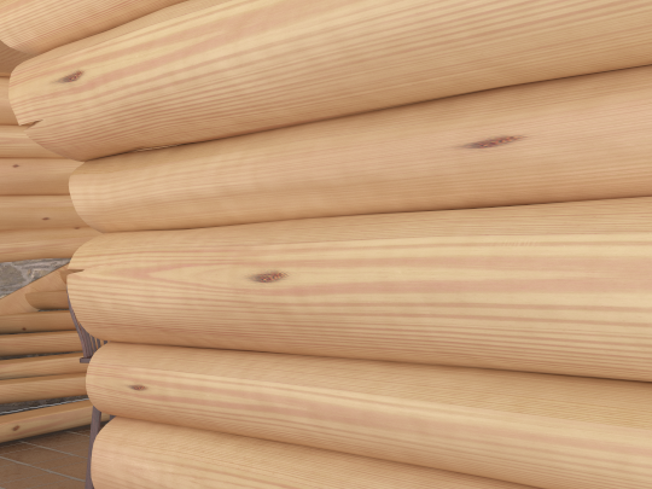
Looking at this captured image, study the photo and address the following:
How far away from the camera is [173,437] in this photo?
4025 millimetres

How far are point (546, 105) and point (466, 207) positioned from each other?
1.44 ft

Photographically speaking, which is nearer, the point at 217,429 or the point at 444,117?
the point at 444,117

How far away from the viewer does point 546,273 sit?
8.56 ft

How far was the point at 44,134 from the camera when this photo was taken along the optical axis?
14.9ft

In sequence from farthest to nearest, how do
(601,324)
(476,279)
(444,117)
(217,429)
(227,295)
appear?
(217,429), (227,295), (444,117), (476,279), (601,324)

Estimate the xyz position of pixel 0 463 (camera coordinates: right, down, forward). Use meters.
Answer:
(-2.39, 1.60, 7.90)

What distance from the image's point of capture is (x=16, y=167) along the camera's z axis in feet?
33.5

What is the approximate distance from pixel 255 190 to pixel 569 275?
139 cm

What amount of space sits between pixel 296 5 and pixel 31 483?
4.95 meters

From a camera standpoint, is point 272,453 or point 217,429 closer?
point 272,453

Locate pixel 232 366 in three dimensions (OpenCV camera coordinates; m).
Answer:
(-0.32, 0.42, 3.72)

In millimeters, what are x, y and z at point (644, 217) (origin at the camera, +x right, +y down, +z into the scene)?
(740, -62, 2494)

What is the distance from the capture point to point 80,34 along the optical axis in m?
4.57

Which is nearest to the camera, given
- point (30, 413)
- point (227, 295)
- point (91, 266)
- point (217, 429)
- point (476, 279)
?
point (476, 279)

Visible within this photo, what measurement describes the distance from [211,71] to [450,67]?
99 cm

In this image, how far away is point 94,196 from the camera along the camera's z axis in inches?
175

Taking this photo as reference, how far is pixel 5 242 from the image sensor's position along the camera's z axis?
10.1 metres

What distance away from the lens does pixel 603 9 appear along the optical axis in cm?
246

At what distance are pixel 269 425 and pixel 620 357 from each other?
1.38 m

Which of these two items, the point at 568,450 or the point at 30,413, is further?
the point at 30,413

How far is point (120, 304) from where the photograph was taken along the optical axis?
13.5 ft

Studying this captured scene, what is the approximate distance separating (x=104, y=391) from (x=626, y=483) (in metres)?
2.39
